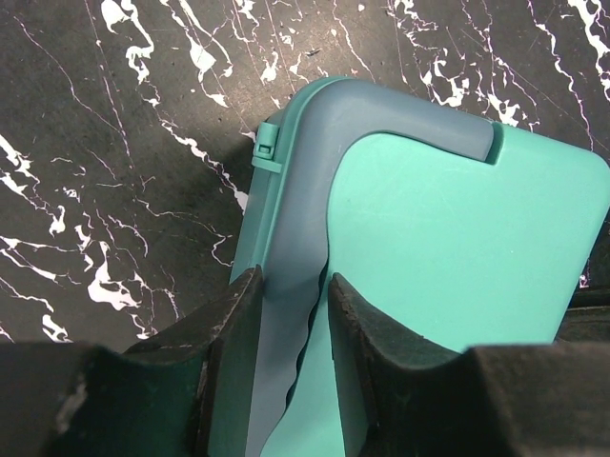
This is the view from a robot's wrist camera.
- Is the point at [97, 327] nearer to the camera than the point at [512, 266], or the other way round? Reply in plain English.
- I'd say the point at [512, 266].
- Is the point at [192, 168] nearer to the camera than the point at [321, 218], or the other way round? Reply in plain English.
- I'd say the point at [321, 218].
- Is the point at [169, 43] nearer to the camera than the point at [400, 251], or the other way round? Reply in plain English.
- I'd say the point at [400, 251].
